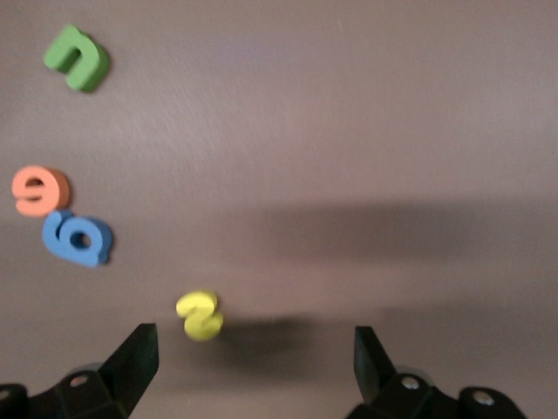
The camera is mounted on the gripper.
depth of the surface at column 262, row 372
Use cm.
approx. 18.5 centimeters
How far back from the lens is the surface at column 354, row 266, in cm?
approx. 17.6 centimeters
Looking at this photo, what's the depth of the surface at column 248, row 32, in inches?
approx. 6.5 inches
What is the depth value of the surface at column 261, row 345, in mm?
approx. 183 millimeters
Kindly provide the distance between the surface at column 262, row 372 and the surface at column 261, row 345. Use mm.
approx. 16 millimeters
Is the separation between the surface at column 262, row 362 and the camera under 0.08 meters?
no
